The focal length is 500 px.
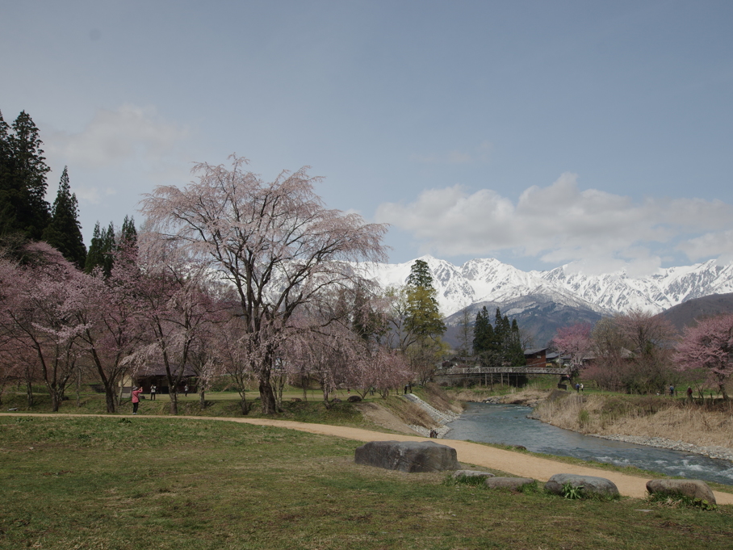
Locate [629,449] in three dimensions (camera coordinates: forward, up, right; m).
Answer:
(27.63, -9.70, 14.60)

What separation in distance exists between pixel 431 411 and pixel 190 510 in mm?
41490

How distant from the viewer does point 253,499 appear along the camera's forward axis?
792cm

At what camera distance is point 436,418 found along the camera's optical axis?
44082mm

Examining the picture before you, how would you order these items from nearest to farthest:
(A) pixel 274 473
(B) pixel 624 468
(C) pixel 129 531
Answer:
(C) pixel 129 531
(A) pixel 274 473
(B) pixel 624 468

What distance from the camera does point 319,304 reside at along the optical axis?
24394 millimetres

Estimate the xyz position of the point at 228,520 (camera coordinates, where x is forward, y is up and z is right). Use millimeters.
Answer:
(6678, -3294, -1848)

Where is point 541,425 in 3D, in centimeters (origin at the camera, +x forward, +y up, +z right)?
(3963, -1198, 1392)

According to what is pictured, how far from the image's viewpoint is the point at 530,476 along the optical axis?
12.5 meters

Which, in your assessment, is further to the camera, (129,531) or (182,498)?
(182,498)

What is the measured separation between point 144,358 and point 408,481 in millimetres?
17507

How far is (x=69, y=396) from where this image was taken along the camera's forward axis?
36.8 m

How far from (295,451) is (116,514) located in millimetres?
7362

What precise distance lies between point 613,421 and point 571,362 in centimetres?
4590

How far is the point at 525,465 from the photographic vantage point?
14.2 metres

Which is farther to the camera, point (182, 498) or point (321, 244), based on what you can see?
point (321, 244)

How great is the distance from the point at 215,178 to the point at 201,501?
19628 millimetres

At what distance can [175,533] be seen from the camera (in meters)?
6.08

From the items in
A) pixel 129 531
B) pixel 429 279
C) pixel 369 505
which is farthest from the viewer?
pixel 429 279

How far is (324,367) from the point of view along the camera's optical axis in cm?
2321

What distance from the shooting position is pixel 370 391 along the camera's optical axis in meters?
45.1

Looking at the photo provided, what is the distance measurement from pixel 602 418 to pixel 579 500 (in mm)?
31784

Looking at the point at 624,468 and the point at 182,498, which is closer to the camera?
the point at 182,498
